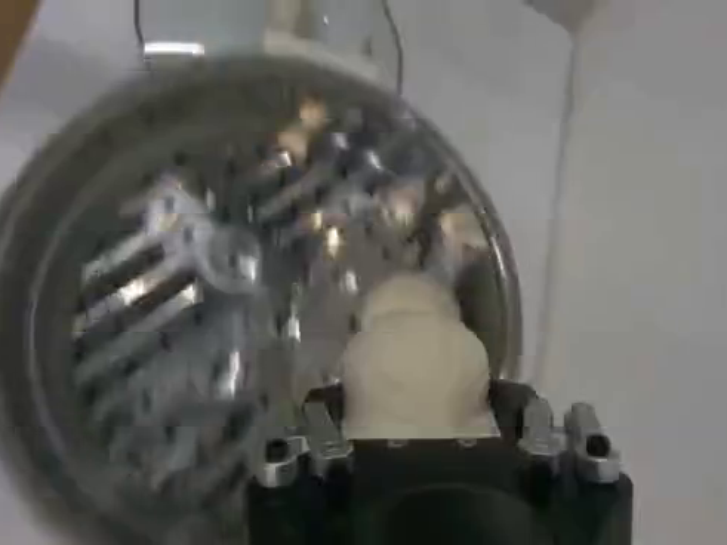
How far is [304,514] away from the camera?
0.112 meters

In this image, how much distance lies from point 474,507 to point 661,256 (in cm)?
44.5

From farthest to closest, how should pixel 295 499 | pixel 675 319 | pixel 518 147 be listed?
pixel 518 147
pixel 675 319
pixel 295 499

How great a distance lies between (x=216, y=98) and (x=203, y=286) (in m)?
0.117

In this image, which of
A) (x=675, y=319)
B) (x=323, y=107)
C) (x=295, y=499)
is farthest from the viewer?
(x=675, y=319)

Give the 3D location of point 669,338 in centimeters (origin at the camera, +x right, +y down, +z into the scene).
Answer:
(28.1, 6.0, 42.0)

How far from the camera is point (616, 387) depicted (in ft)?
1.506

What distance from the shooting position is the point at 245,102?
1.013 feet

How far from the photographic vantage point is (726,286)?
382 millimetres

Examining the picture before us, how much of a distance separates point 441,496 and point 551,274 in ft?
1.760

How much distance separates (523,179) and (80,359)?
517mm

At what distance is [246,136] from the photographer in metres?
0.329

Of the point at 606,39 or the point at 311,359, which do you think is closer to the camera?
the point at 311,359

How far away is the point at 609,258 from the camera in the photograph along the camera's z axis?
0.517m

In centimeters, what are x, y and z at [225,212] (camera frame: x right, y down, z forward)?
(-9.2, -4.0, 33.4)

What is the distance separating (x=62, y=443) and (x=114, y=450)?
0.087 ft

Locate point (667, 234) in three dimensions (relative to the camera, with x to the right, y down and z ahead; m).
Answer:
(0.300, -0.037, 0.454)

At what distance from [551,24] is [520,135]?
0.205m

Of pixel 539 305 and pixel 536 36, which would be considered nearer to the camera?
pixel 539 305

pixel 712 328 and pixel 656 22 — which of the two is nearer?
pixel 712 328

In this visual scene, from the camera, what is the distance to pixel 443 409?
0.184m

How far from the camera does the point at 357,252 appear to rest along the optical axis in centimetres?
35.2

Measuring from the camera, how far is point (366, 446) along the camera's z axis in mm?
131
